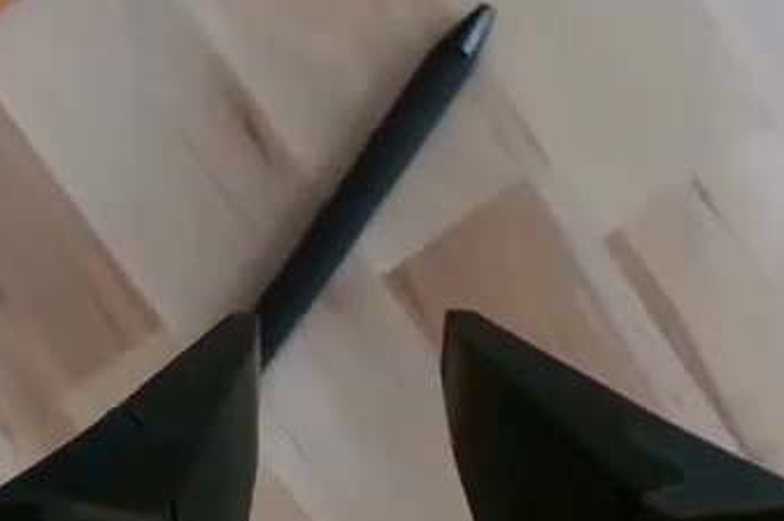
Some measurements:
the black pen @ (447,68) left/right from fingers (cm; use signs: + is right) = 2.3
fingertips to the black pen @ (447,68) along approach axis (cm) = 6.1
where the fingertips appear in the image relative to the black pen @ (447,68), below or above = below
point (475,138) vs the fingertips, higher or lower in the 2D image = higher
